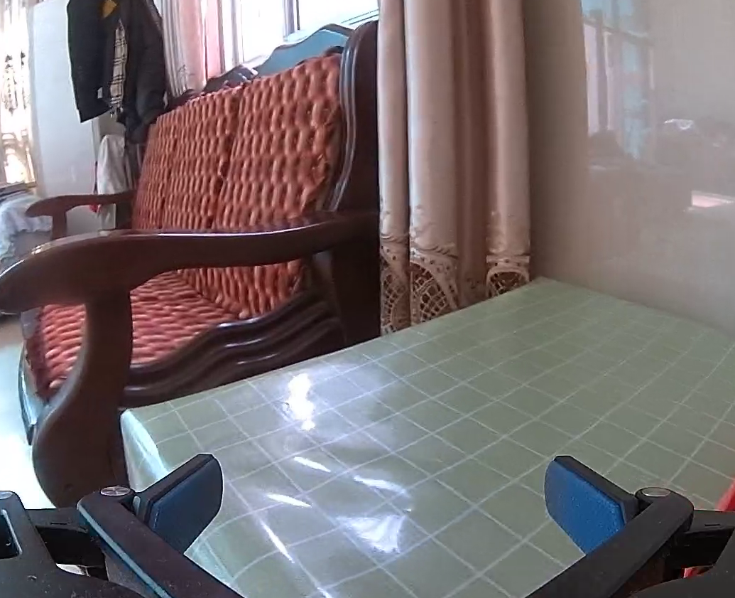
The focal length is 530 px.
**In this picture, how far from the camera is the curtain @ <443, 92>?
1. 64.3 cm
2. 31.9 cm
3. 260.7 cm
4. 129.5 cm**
1

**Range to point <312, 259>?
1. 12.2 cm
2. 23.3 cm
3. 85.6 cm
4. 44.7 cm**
3

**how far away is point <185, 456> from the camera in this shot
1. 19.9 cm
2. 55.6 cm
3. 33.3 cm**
3

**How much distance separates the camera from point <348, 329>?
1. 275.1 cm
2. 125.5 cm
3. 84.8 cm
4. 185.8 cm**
3

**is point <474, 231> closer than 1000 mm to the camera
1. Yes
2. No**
1

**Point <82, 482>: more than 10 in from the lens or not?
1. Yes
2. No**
1

